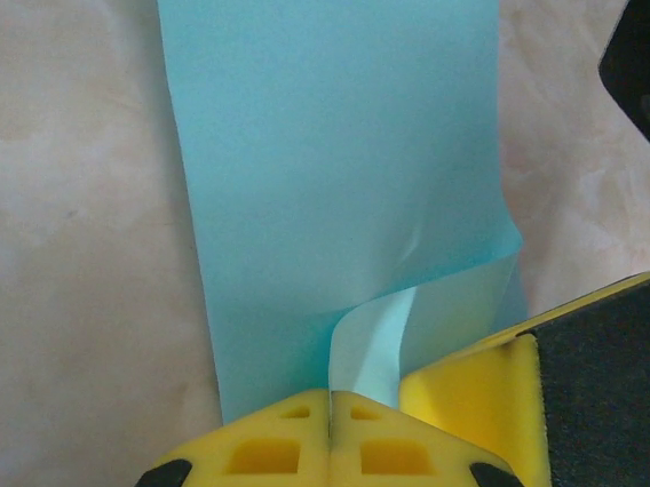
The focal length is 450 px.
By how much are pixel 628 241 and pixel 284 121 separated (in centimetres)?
15.1

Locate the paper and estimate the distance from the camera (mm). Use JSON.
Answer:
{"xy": [334, 144], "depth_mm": 108}

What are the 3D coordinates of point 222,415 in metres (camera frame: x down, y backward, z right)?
(0.033, -0.086, -0.020)

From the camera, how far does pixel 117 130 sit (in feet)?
0.277

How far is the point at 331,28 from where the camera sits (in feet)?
0.368

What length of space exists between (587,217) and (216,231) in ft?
0.453

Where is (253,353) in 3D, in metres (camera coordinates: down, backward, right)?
(0.022, -0.091, -0.014)

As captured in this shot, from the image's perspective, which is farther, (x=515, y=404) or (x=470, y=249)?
(x=470, y=249)

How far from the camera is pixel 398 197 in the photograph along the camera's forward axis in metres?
0.116

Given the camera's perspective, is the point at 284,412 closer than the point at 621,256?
Yes

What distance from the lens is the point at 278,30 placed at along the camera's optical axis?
10.5 cm

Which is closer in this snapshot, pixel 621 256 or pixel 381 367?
pixel 381 367

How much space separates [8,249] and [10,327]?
1.3 centimetres

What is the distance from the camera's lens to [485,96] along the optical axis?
142mm

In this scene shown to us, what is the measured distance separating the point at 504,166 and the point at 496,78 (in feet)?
0.098

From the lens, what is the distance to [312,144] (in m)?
0.105

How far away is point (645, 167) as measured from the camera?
19.2 centimetres

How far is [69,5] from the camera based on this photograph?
0.274ft
